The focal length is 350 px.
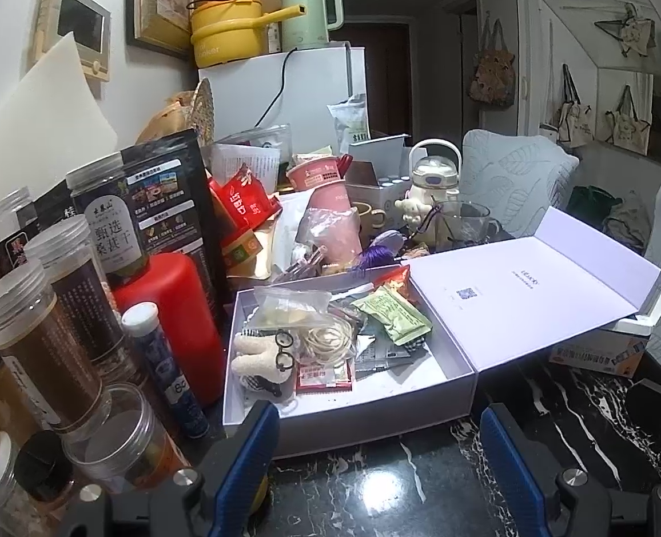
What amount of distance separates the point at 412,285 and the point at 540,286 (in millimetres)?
157

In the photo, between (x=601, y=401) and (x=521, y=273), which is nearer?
(x=601, y=401)

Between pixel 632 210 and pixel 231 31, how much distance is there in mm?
2195

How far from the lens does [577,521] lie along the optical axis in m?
0.044

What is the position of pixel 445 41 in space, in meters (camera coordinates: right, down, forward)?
(1.020, -2.287, 2.809)

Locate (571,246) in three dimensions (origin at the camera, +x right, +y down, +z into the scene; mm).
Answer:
(329, -41, 404)

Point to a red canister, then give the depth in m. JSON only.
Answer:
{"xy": [172, 316], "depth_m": 0.300}

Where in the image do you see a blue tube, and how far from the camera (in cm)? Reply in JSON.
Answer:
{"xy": [161, 368], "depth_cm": 27.1}

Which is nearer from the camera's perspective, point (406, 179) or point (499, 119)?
point (406, 179)

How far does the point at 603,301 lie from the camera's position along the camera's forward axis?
1.015 feet

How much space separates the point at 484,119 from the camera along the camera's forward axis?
2.290m

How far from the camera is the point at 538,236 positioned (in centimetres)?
46.9

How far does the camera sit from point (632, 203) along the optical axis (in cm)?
152.0

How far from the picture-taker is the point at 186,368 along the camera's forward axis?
318mm

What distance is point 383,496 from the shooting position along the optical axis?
0.783 feet

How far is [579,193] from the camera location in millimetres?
1717

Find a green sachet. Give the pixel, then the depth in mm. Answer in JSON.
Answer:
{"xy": [393, 316], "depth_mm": 370}

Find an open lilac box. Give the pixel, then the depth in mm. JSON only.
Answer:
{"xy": [378, 419], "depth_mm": 278}

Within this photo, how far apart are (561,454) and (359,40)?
411.8cm

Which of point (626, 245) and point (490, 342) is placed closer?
point (490, 342)

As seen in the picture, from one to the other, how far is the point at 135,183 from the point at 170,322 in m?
0.174
